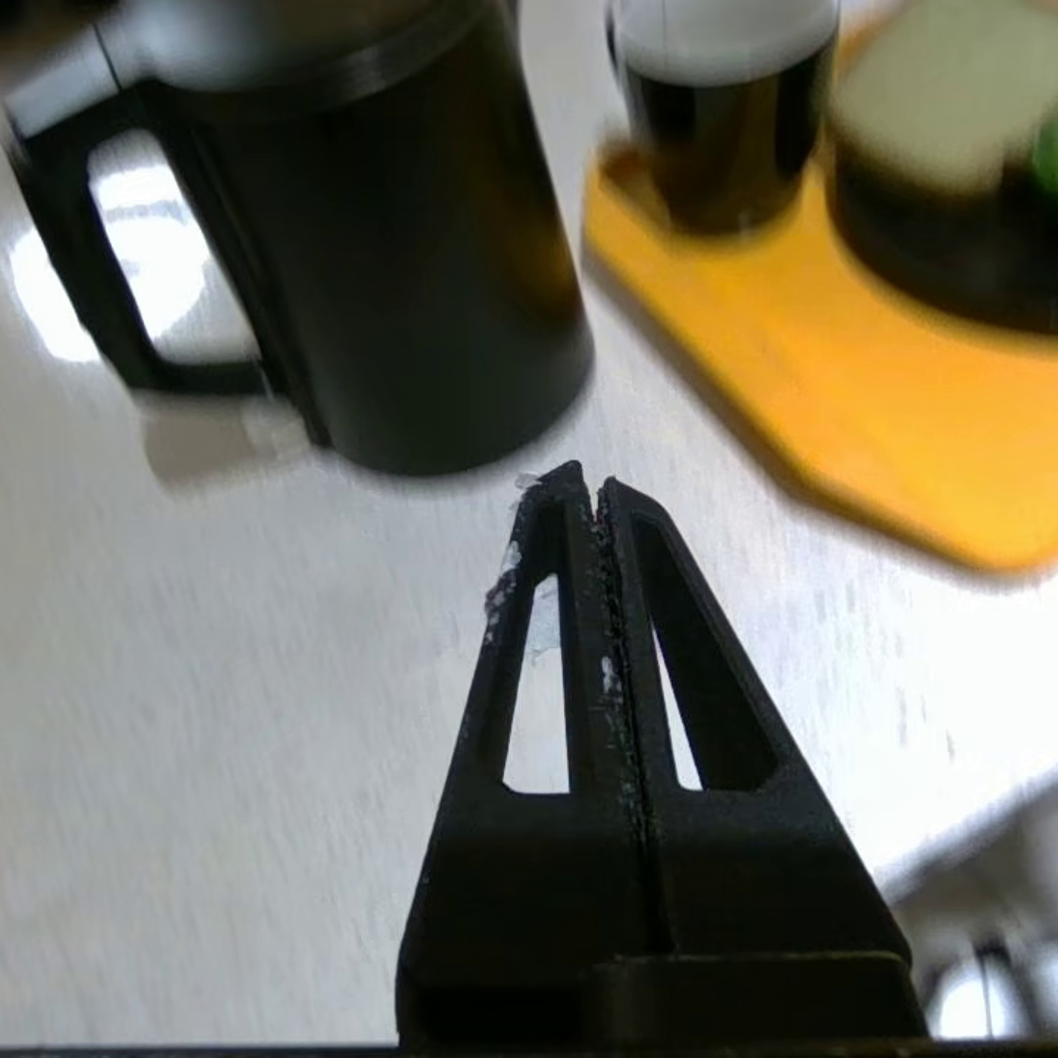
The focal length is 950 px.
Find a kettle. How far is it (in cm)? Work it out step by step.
Location: (356, 237)
Edges: (40, 238), (566, 238)
Size in the image = 566 − 40 = 526 px
True size ≈ 18.9 cm
Depth = focal length × true size ÷ size in the image = 950 × 18.9 ÷ 526 = 34.1 cm
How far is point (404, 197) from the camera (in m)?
0.305
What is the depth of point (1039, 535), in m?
0.361
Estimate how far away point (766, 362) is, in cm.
42.1
